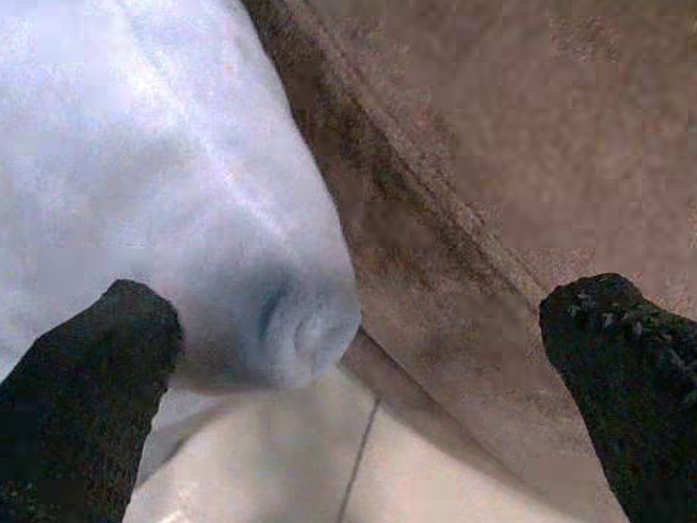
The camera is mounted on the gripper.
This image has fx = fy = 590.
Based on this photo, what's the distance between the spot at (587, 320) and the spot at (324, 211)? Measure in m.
approx. 0.053 meters
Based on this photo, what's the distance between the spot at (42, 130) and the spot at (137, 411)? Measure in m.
approx. 0.058 meters
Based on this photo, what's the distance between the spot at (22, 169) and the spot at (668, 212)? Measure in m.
approx. 0.142 meters
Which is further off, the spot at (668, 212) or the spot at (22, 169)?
the spot at (668, 212)
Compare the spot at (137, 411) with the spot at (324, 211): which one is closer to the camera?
the spot at (137, 411)
